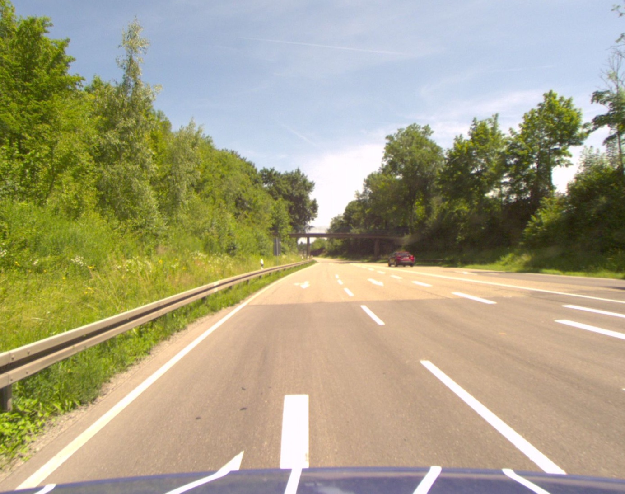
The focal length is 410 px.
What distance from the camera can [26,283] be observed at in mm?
9529

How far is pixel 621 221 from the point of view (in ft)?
84.5

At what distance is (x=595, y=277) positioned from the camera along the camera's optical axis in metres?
22.2

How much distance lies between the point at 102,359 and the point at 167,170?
23245 millimetres

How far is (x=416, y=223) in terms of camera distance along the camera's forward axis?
7207 cm

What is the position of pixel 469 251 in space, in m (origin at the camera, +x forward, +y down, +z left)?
(47.12, 0.60, -17.59)

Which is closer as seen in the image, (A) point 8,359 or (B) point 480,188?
(A) point 8,359

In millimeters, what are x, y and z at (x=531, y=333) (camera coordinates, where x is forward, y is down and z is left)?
(8079, 1691, -4220)

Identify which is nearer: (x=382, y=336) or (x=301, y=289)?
(x=382, y=336)

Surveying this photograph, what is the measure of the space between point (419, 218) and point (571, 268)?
37444 millimetres

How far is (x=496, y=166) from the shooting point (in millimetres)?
37906

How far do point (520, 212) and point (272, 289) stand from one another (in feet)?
94.4

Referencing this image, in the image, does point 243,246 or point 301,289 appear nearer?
point 301,289

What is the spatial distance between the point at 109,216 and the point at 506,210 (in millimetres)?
34334

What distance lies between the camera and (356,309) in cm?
1166

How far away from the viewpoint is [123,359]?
5772 mm

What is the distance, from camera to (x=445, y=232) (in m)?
53.4

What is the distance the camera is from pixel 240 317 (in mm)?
11087

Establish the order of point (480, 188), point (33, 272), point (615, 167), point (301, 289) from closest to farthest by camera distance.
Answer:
point (33, 272), point (301, 289), point (615, 167), point (480, 188)

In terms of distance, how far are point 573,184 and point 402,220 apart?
42.7 m

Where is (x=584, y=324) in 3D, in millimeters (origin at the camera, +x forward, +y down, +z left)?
(8746, 1638, -5651)

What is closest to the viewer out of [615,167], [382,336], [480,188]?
[382,336]

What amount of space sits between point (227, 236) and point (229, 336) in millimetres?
28554
